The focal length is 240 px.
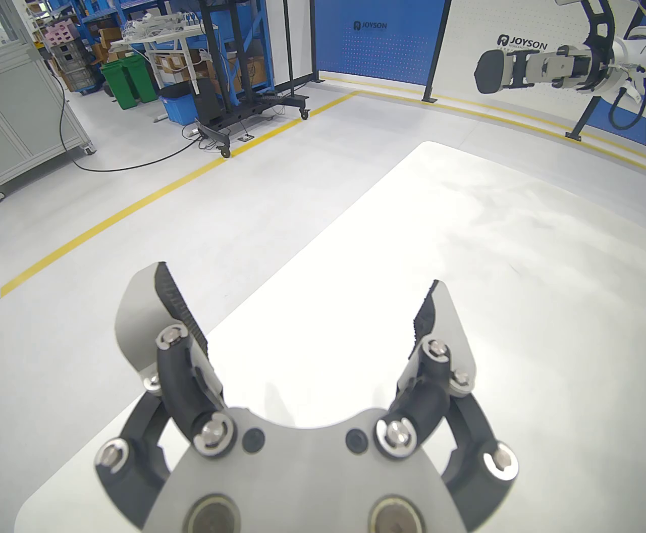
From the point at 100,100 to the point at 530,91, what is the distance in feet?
17.698

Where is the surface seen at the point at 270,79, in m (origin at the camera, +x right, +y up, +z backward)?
(-0.438, 2.167, -2.656)

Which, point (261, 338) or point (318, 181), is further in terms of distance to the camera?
point (318, 181)

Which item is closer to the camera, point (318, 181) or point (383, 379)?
point (383, 379)

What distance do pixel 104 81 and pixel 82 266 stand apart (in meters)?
4.658

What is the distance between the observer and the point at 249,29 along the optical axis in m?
2.186

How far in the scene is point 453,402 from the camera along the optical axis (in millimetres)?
79

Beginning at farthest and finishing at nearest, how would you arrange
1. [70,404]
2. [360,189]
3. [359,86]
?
1. [359,86]
2. [360,189]
3. [70,404]

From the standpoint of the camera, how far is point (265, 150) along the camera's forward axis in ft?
6.466

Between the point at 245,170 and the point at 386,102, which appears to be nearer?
the point at 245,170

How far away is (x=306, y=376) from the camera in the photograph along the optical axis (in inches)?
10.88

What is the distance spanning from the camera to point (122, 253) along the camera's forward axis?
1.292 m

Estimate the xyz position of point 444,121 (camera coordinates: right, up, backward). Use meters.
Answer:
(1.312, 1.439, -2.251)

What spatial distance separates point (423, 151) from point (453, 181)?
5.53 inches

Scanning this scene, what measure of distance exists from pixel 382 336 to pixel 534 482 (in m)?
0.205

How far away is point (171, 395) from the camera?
0.222ft

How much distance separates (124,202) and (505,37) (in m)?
3.390

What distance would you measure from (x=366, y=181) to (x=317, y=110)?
4.724ft

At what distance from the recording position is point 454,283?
0.363 meters

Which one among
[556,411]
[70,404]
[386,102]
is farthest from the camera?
[386,102]

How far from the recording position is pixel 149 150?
212.2cm

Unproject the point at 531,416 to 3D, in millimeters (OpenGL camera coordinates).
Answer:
(249, -163, -249)

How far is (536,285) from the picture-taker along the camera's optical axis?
36.0 cm
